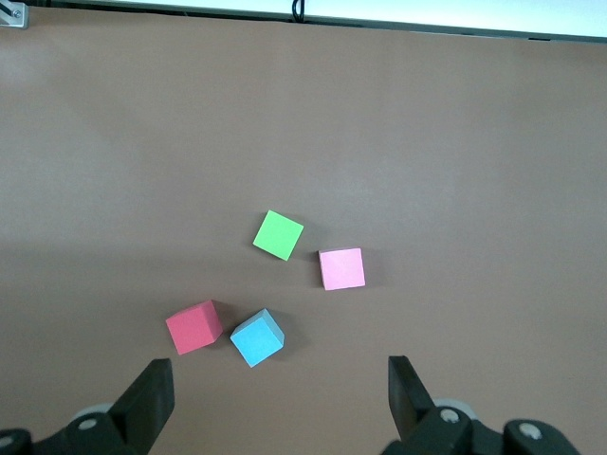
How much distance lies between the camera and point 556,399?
0.623 meters

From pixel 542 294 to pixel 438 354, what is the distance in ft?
0.676

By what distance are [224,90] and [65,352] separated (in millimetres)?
527

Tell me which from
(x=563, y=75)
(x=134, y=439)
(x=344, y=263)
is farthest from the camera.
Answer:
(x=563, y=75)

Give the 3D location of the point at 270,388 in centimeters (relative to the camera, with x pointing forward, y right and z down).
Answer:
(62.8, -6.0, 27.3)

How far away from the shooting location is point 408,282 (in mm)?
623

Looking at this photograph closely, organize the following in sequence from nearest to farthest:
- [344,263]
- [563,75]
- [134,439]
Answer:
[134,439] → [344,263] → [563,75]

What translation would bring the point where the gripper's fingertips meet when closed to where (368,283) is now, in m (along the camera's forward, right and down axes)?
(0.460, 0.117, 0.034)

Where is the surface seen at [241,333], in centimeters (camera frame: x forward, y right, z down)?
(56.6, -9.9, 16.1)

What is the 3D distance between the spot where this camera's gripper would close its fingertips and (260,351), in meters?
0.426

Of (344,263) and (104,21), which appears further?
(104,21)

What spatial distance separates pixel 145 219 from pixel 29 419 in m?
0.401

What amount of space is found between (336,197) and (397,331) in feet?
0.823

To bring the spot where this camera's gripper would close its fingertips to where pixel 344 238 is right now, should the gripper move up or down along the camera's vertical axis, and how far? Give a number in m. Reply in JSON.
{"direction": "up", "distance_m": 0.044}

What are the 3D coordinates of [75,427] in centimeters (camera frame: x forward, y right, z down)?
(10.1, -6.4, 5.5)

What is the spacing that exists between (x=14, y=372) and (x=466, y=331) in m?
0.780

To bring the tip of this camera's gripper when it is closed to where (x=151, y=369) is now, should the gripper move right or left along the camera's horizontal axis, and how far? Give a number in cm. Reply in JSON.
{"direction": "left", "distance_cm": 4.7}

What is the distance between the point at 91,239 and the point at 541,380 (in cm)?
80.9

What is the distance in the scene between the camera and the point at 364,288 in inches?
24.57

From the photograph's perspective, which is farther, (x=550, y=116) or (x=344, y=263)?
(x=550, y=116)

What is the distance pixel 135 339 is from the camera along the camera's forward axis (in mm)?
628

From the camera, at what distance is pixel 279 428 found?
628 mm

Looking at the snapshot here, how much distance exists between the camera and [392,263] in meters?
0.623

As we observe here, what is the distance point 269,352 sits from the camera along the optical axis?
1.854 feet

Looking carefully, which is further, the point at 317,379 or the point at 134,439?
the point at 317,379

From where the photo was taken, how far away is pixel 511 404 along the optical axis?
624 mm

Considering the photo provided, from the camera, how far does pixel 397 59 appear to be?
2.031 ft
